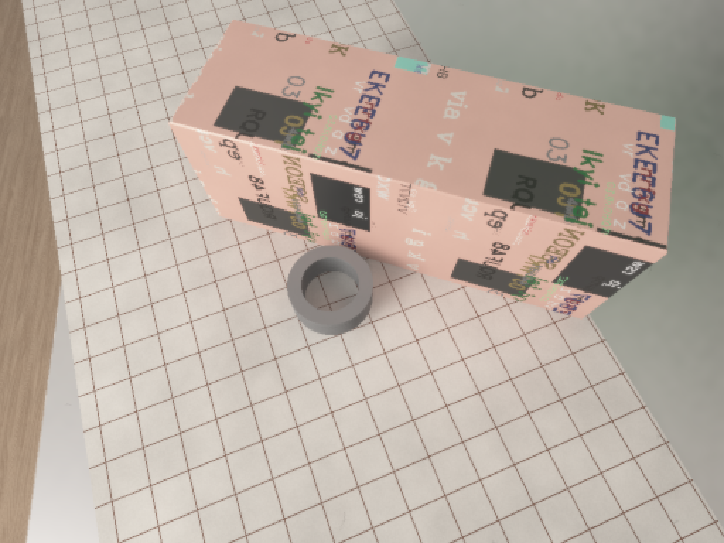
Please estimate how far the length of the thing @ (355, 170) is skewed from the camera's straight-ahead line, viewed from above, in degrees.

71

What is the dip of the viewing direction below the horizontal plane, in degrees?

66

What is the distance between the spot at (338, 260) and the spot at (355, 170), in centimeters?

7.2

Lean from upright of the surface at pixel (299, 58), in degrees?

90

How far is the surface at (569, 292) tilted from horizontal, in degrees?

90

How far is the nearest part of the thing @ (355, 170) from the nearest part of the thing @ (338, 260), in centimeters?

0.6

